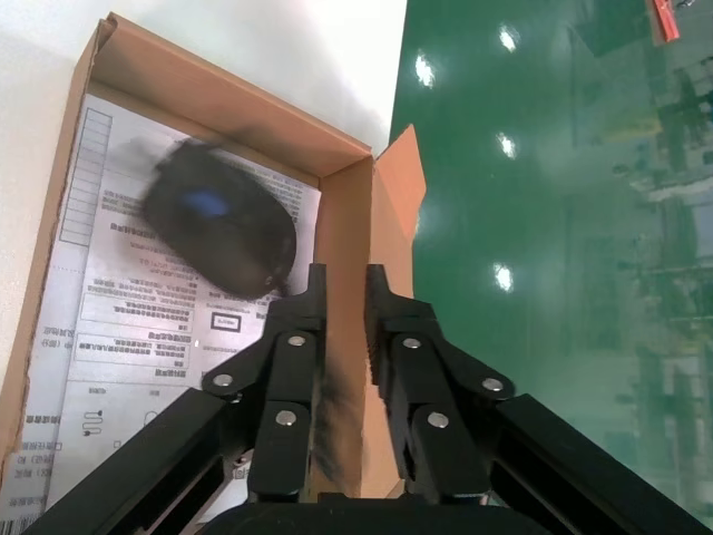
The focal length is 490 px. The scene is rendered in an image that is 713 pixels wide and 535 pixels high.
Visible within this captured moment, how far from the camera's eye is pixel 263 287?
28.2cm

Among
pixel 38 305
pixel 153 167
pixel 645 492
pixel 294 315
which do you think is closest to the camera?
pixel 645 492

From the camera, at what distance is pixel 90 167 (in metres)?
0.233

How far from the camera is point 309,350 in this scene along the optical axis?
0.110 metres

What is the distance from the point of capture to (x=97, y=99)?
0.239 meters

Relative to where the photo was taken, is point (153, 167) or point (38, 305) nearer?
point (38, 305)

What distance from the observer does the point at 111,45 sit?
0.691ft

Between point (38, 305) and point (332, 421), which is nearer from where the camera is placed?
point (38, 305)

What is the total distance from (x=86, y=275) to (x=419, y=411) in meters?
0.196

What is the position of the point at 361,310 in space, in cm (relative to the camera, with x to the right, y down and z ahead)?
(0.2, 2.5, 28.1)

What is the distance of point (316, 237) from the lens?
32.0 cm

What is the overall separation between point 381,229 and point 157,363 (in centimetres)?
15.3

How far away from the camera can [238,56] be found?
304mm

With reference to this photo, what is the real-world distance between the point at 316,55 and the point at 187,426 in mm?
320

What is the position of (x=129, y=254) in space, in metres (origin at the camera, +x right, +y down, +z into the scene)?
(-0.115, -0.006, 0.239)

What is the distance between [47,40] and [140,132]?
5.9cm

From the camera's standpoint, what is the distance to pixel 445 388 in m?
0.098

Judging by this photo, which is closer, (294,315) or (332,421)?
(294,315)

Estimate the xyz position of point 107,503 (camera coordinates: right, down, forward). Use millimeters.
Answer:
(-37, 35, 68)

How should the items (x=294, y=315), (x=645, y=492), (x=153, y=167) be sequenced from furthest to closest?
(x=153, y=167), (x=294, y=315), (x=645, y=492)

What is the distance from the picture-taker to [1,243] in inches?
8.09

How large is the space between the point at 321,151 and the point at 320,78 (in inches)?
3.24

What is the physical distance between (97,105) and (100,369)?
0.133 metres
